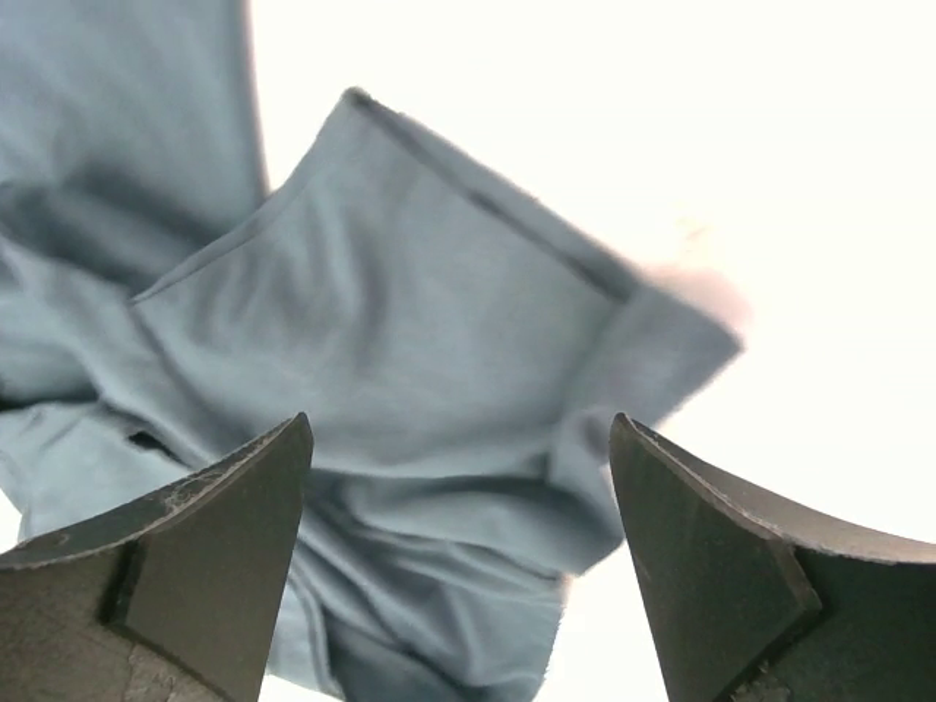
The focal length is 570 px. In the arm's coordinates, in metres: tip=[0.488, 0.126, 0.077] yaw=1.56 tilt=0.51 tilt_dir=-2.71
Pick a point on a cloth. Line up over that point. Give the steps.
Cloth: pixel (459, 344)
Going straight down, the gripper lands at: (501, 339)
Offset right in the picture ≈ -0.016 m
Offset up in the picture ≈ -0.003 m
Picture right, in the arm's axes = (cos(yaw), sin(yaw)) = (cos(1.56), sin(1.56)) = (0.011, 1.000)
Picture up, in the arm's axes = (-sin(yaw), cos(yaw)) = (-1.000, 0.011)
Move = offset right × picture right + offset up × picture up = -0.016 × (0.011, 1.000) + (-0.003) × (-1.000, 0.011) = (0.003, -0.016) m
New position = tip + move = (0.488, 0.126) + (0.003, -0.016) = (0.491, 0.110) m
Distance to move = √(0.003² + (-0.016)²) = 0.016 m
Lined up before the move (within 0.02 m)? 0.016 < 0.02, so yes
